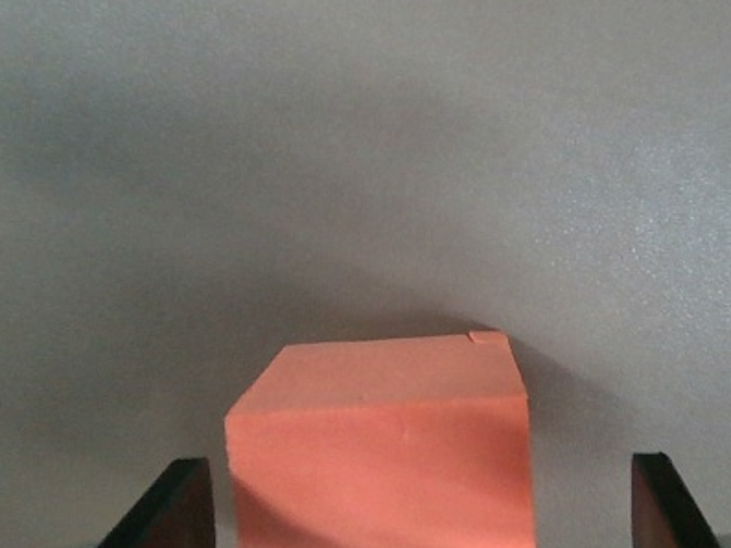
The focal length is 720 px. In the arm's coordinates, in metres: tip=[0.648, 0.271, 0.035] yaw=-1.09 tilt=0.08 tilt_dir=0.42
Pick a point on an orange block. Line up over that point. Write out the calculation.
Orange block: pixel (385, 488)
Going straight down, the gripper lands at: (423, 464)
Offset right in the image: about -0.007 m
Offset up in the image: about 0.002 m
Image right, in the arm's axes = (cos(yaw), sin(yaw)) = (cos(-1.09), sin(-1.09)) = (0.462, -0.887)
Image up, in the arm's axes = (-sin(yaw), cos(yaw)) = (0.887, 0.462)
Move = offset right * image right + offset up * image up = -0.007 * (0.462, -0.887) + 0.002 * (0.887, 0.462) = (-0.001, 0.007) m
Target = tip + move = (0.648, 0.271) + (-0.001, 0.007) = (0.647, 0.278) m
Distance to move = sqrt((-0.001)^2 + 0.007^2) = 0.007 m
Lined up to begin with (within 0.02 m)? 0.007 < 0.02, so yes
